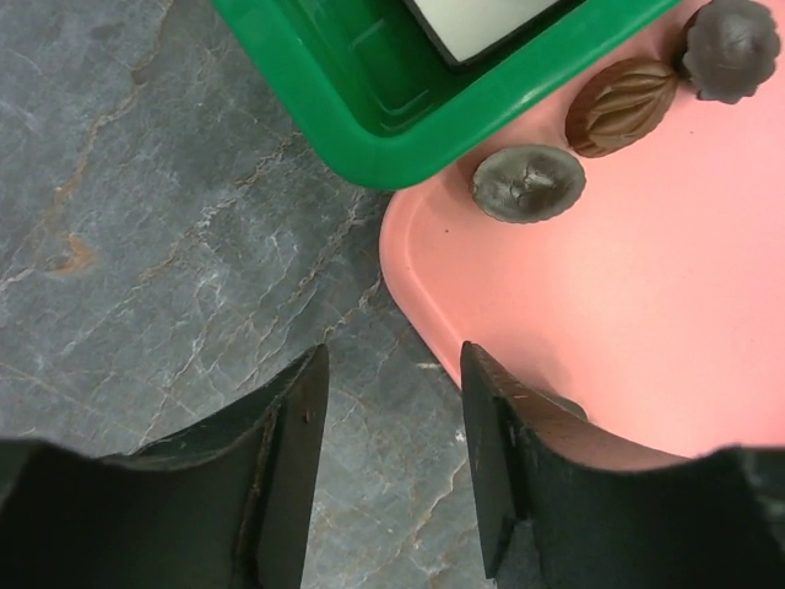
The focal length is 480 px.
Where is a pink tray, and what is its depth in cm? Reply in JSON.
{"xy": [633, 306], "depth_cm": 18.0}
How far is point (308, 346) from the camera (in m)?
0.186
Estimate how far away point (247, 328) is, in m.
0.184
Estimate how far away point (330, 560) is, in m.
0.214
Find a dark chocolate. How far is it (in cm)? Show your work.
Position in the image: (626, 101)
Endpoints: (599, 73), (642, 137)
Size in pixels = √((642 - 599)² + (137 - 73)²) = 77 px
True size ≈ 2.4 cm
Distance = focal length · true size / size in pixels = 480 · 2.4 / 77 = 15.0 cm
